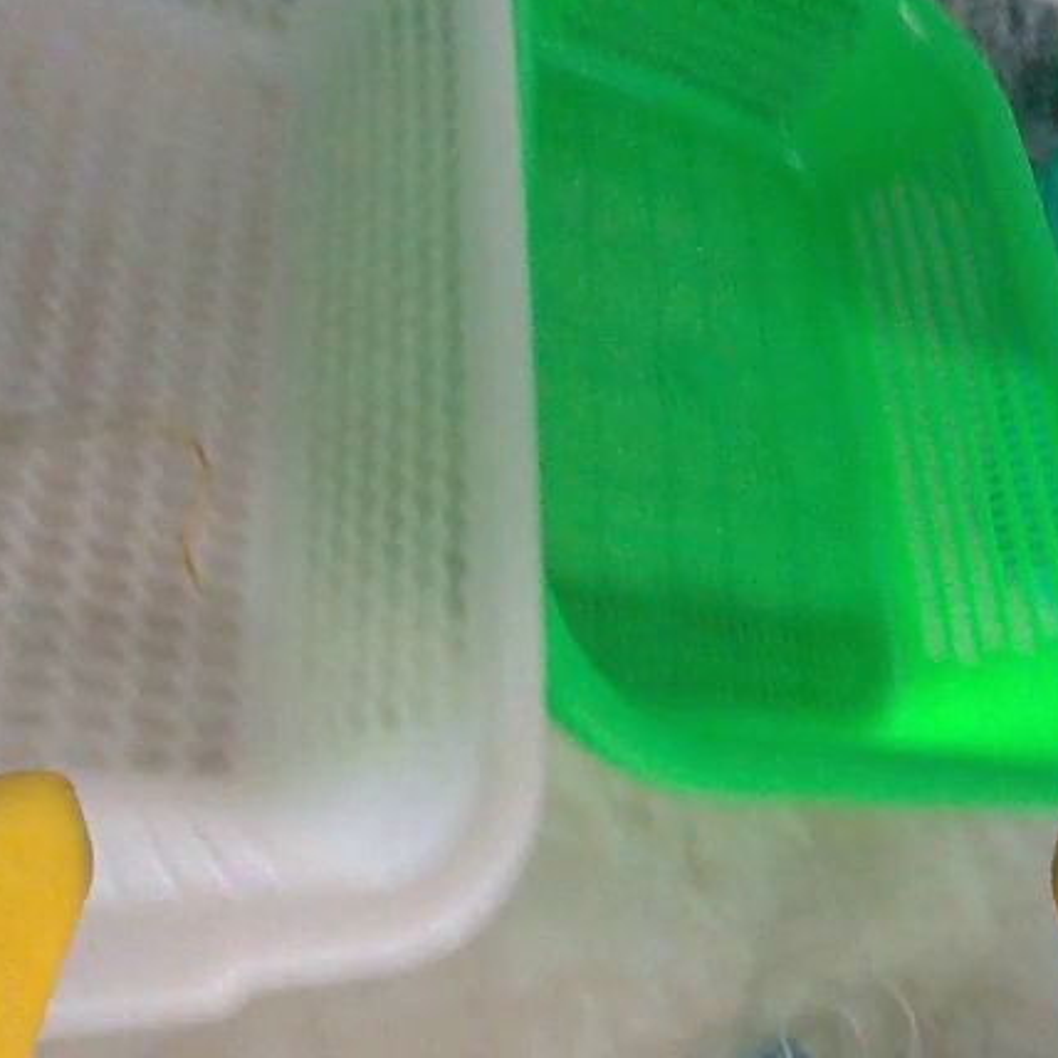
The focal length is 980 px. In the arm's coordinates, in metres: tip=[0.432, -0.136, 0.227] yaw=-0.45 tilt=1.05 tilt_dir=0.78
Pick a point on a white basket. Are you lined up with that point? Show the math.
White basket: pixel (152, 144)
Spot straight below the gripper: (274, 904)
Gap right in the picture ≈ -0.057 m
Gap up in the picture ≈ 0.241 m
Picture right, in the arm's axes = (cos(yaw), sin(yaw)) = (cos(-0.45), sin(-0.45)) = (0.900, -0.435)
Picture up, in the arm's axes = (-sin(yaw), cos(yaw)) = (0.435, 0.900)
Move = gap right · picture right + gap up · picture up = -0.057 · (0.900, -0.435) + 0.241 · (0.435, 0.900) = (0.054, 0.242) m
Target = tip + move = (0.432, -0.136) + (0.054, 0.242) = (0.486, 0.106) m
Length of the move = √(0.054² + 0.242²) = 0.248 m
Lined up (within 0.02 m)? 0.248 ≥ 0.02, so no
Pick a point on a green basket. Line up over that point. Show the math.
Green basket: pixel (844, 564)
Spot straight below the gripper: (274, 904)
Gap right in the picture ≈ 0.245 m
Gap up in the picture ≈ 0.152 m
Picture right, in the arm's axes = (cos(yaw), sin(yaw)) = (cos(-0.45), sin(-0.45)) = (0.900, -0.435)
Picture up, in the arm's axes = (-sin(yaw), cos(yaw)) = (0.435, 0.900)
Move = gap right · picture right + gap up · picture up = 0.245 · (0.900, -0.435) + 0.152 · (0.435, 0.900) = (0.287, 0.030) m
Target = tip + move = (0.432, -0.136) + (0.287, 0.030) = (0.719, -0.106) m
Length of the move = √(0.287² + 0.030²) = 0.289 m
Lined up before moving (within 0.02 m)? 0.289 ≥ 0.02, so no
